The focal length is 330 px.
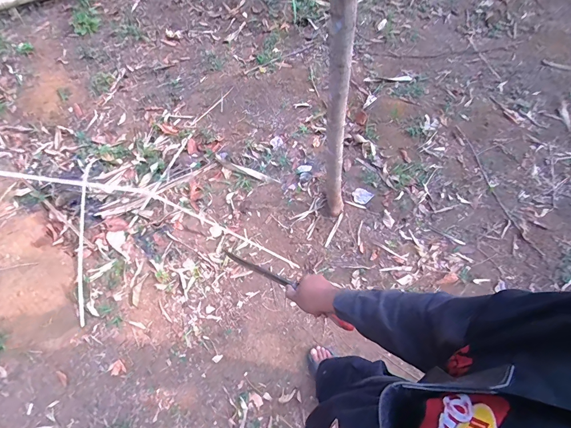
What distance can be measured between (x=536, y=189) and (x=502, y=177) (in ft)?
0.49

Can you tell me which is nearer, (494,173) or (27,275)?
(27,275)

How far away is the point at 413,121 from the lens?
177.7 centimetres

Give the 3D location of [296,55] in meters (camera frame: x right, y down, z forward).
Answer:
(0.067, -1.012, 2.094)

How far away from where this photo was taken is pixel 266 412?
126.2 cm

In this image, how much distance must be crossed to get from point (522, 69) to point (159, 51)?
2123 mm

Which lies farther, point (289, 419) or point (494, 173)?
point (494, 173)

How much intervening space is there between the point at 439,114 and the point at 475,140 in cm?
23.6

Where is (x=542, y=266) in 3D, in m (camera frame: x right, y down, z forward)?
(1.089, 0.224, 1.391)

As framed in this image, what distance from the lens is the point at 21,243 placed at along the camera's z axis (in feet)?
4.89

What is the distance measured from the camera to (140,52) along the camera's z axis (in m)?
2.13

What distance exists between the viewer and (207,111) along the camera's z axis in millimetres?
1902

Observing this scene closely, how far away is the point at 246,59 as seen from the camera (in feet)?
6.83

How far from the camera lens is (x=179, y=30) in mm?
2199

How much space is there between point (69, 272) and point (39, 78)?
1341 mm

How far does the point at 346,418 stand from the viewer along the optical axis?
0.32 m

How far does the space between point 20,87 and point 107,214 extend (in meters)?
1.12

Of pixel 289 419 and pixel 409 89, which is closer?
pixel 289 419

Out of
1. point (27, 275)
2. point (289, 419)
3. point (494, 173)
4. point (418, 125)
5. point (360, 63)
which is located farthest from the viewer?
point (360, 63)

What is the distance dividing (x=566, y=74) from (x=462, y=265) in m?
1.07

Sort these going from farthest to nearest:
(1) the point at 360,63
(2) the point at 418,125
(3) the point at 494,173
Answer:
(1) the point at 360,63 → (2) the point at 418,125 → (3) the point at 494,173

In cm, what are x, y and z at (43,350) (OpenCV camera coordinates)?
(-101.0, 57.1, 136.9)

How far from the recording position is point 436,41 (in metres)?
2.02
